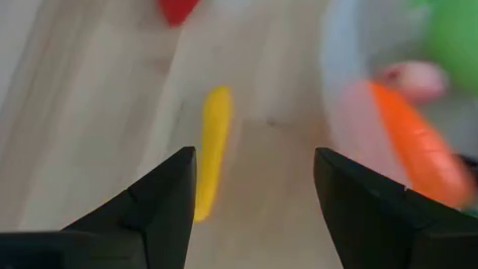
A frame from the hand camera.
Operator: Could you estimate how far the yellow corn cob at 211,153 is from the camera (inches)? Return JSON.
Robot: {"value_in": 6.3}
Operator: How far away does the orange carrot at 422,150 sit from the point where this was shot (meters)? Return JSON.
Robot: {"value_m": 0.136}
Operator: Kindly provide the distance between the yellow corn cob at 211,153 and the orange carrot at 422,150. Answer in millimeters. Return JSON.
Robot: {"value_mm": 93}
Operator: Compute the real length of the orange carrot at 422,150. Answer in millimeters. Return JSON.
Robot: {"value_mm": 60}
